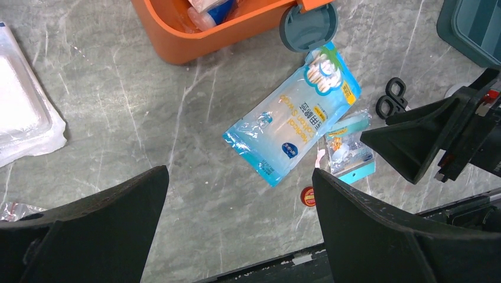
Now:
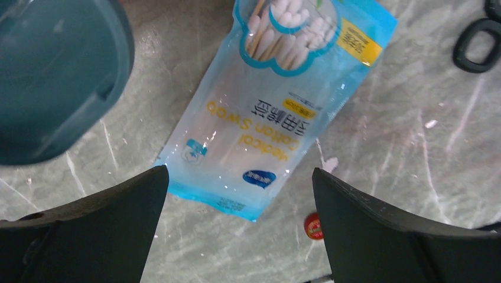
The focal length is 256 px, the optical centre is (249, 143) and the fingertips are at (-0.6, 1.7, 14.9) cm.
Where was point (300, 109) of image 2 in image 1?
[320, 114]
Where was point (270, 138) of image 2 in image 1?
[302, 126]
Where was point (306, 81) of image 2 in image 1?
[325, 100]
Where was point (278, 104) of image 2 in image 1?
[311, 108]
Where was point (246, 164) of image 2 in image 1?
[286, 138]
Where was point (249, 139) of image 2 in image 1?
[292, 122]
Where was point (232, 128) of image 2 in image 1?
[288, 112]
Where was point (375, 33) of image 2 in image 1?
[354, 91]
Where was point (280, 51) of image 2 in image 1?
[319, 82]
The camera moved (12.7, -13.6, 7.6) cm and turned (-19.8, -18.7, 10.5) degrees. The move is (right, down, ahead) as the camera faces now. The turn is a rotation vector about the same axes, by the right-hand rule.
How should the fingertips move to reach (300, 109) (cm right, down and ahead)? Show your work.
Match in image 1: (320, 114)
Lens distortion: small
Corrected for the turn = (320, 114) rotated by (19.8, 18.7, -10.5) degrees = (422, -25)
Parallax in y = -25 - 109 = -134 px
Pixels from centre = -25 - 143 = -168 px
Depth = (focal length × move down - pixels from centre × move ahead) / parallax = (256 × (-13.6) - (-168) × 7.6) / (-134) = (-3481.6 - (-1276.8)) / (-134) = -2204.8 / (-134) = 16.5 cm
Right of the camera = (x - centre x) × depth / focal length = (300 - 249) × 16.5 / 256 = 3.3 cm
Down from the camera = (y - centre y) × depth / focal length = (109 - 143) × 16.5 / 256 = -2.2 cm
From the fingertips = (right, down, depth) - fingertips = (3.3, -2.2, 16.5) - (-0.6, 1.7, 14.9) = (3.9, -3.9, 1.6) cm
Between the fingers? no
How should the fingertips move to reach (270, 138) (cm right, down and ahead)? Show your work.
Match in image 1: (302, 126)
Lens distortion: small
Corrected for the turn = (302, 126) rotated by (19.8, 18.7, -10.5) degrees = (396, 0)
Parallax in y = 0 - 138 = -138 px
Pixels from centre = 0 - 143 = -143 px
Depth = (focal length × move down - pixels from centre × move ahead) / parallax = (256 × (-13.6) - (-143) × 7.6) / (-138) = (-3481.6 - (-1086.8)) / (-138) = -2394.8 / (-138) = 17.4 cm
Right of the camera = (x - centre x) × depth / focal length = (270 - 249) × 17.4 / 256 = 1.4 cm
Down from the camera = (y - centre y) × depth / focal length = (138 - 143) × 17.4 / 256 = -0.3 cm
From the fingertips = (right, down, depth) - fingertips = (1.4, -0.3, 17.4) - (-0.6, 1.7, 14.9) = (2.0, -2.0, 2.5) cm
Between the fingers? no
